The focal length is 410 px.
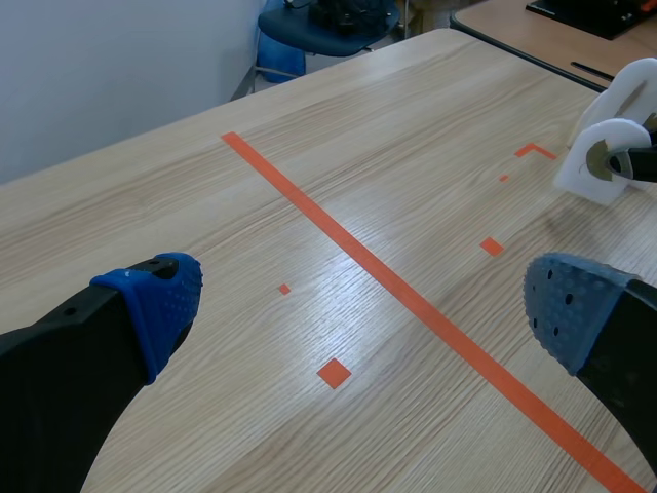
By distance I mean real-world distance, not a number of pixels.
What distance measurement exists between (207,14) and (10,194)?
3.859 ft

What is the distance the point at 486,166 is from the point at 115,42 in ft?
3.044

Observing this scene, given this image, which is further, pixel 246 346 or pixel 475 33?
pixel 475 33

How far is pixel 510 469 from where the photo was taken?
0.281 meters

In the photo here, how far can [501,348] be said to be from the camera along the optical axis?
13.41 inches

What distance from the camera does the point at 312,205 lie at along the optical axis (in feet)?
1.426

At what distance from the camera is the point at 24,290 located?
1.139 ft

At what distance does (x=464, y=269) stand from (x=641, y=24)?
83.1cm

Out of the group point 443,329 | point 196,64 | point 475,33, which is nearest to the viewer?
point 443,329

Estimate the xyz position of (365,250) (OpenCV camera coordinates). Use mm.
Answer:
(33, -5, 400)

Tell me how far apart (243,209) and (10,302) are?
21.9 cm

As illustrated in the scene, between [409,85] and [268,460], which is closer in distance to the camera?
[268,460]

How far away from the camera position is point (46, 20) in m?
0.765

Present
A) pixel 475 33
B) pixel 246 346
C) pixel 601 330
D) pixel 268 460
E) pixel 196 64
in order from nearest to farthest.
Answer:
1. pixel 601 330
2. pixel 268 460
3. pixel 246 346
4. pixel 475 33
5. pixel 196 64

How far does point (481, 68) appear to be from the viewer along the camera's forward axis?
66.7 cm

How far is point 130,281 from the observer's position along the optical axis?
0.084 m

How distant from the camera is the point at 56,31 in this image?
791mm

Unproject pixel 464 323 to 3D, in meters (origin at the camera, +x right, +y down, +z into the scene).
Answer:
(0.116, 0.060, 0.354)

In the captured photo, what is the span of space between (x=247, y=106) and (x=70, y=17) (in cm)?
56.7

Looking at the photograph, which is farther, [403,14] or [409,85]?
[403,14]

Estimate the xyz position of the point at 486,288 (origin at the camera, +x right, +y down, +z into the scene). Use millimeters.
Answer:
(145, 31, 380)

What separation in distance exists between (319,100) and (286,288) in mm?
323

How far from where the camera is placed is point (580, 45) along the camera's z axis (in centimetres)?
74.6
